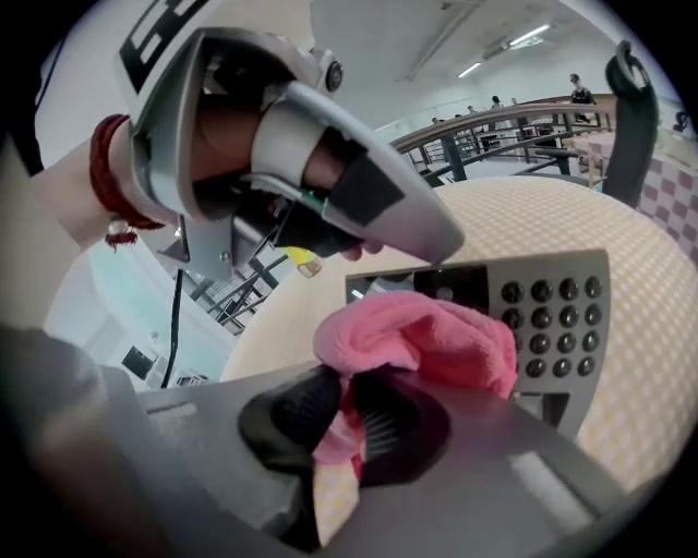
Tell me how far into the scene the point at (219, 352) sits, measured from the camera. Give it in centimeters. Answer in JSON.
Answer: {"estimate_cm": 132.0}
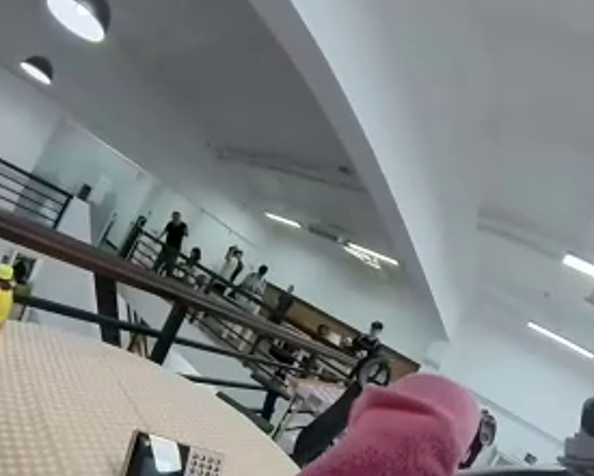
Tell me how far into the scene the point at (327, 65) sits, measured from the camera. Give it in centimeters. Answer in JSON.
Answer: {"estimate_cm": 174.1}
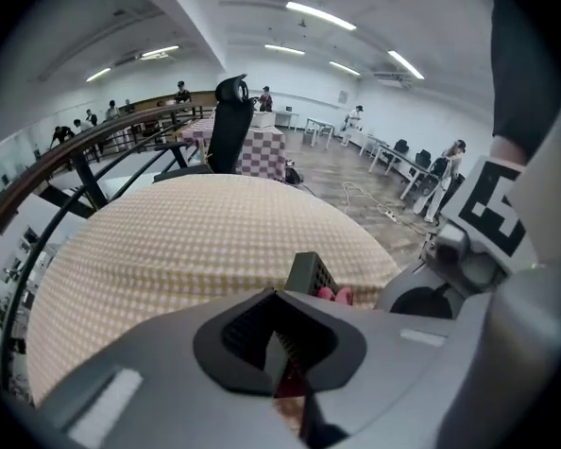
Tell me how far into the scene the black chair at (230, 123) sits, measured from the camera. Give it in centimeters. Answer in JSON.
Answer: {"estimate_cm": 75.4}
